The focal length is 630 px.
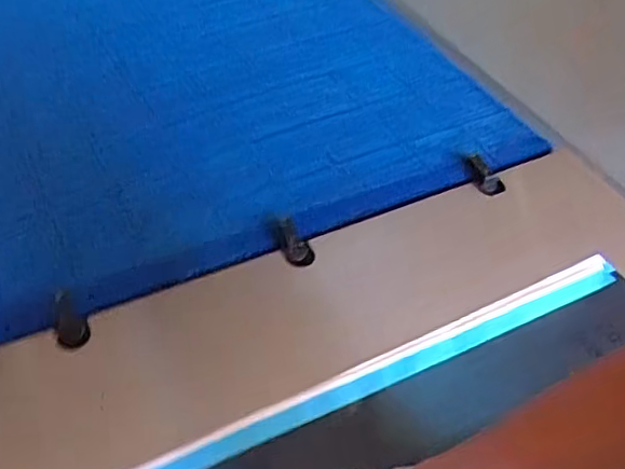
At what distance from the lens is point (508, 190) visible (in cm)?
99.5

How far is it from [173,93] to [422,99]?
46.5cm

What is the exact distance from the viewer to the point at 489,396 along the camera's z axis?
71.9cm

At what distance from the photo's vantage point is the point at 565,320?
797 mm

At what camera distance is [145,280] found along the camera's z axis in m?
0.983

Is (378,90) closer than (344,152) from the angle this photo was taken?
No

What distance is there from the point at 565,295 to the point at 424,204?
221 millimetres

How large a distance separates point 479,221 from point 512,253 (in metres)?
0.090

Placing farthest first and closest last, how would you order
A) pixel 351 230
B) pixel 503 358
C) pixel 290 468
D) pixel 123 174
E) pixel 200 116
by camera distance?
pixel 200 116 > pixel 123 174 > pixel 351 230 > pixel 503 358 > pixel 290 468

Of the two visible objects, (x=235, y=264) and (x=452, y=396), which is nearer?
(x=452, y=396)

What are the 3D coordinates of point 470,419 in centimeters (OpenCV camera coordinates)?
(16.9, 20.1, 70.3)

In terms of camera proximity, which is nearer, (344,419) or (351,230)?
(344,419)

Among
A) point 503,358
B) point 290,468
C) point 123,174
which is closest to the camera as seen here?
point 290,468

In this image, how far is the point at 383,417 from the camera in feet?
2.247

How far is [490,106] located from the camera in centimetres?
110.8

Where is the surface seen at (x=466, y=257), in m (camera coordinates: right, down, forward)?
(0.233, 0.035, 0.991)

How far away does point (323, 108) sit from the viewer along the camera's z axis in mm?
1127

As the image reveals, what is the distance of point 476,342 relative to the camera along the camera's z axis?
0.746 metres

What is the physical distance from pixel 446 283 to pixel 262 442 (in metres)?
0.452

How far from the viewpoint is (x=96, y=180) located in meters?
0.951

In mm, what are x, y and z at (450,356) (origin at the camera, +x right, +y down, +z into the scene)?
(153, 137, 727)

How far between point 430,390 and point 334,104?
593 millimetres

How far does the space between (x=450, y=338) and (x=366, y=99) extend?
1.707 feet
